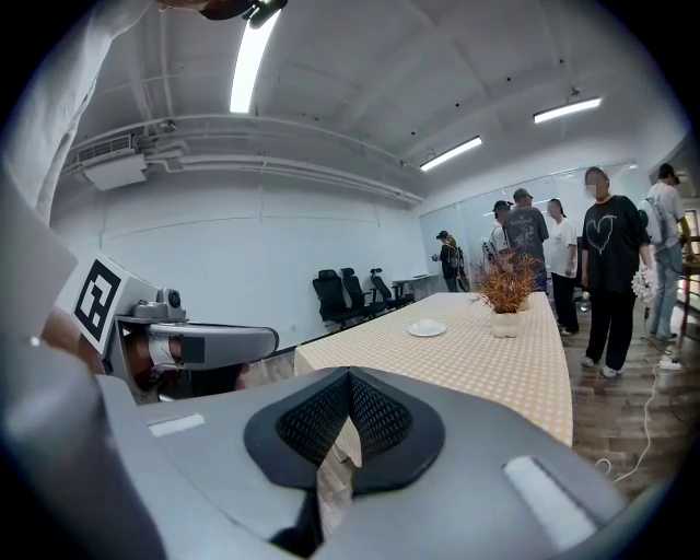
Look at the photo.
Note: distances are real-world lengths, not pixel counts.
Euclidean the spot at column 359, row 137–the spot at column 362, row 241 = 2.10 m
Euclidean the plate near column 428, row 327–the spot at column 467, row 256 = 3.46 m
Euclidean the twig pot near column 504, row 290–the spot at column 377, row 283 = 2.76 m
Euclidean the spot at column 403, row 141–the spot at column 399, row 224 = 1.91 m
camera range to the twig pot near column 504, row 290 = 0.36 m
